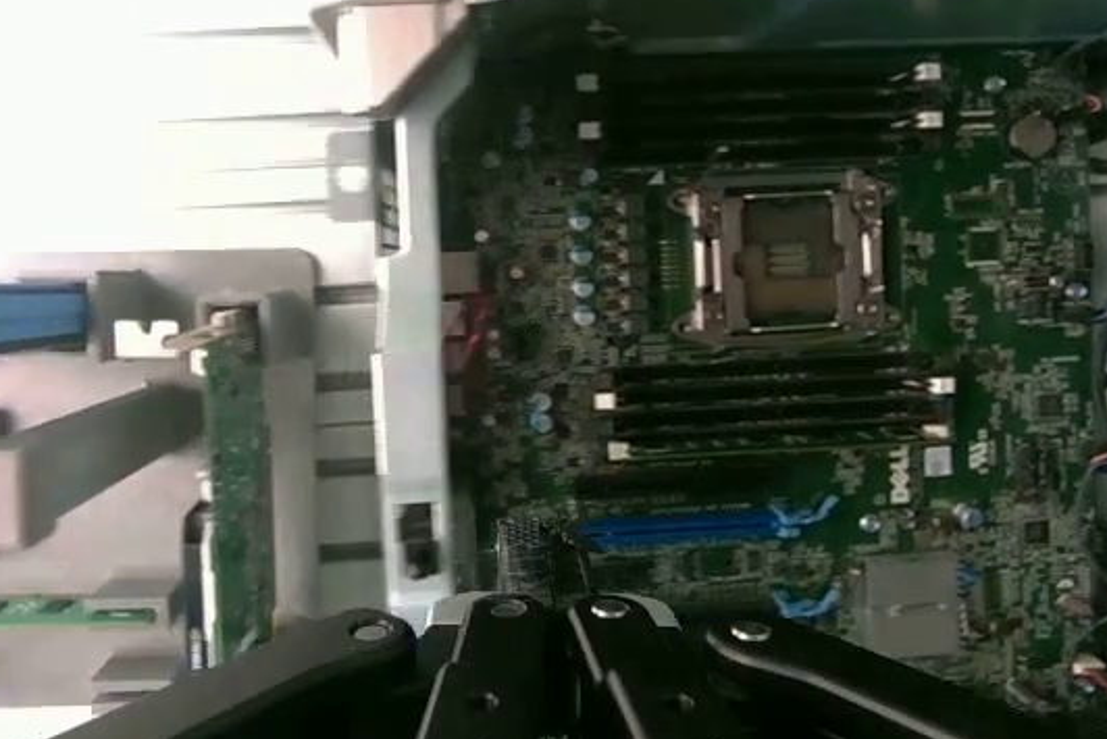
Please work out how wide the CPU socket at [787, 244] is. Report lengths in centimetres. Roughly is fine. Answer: 8 centimetres
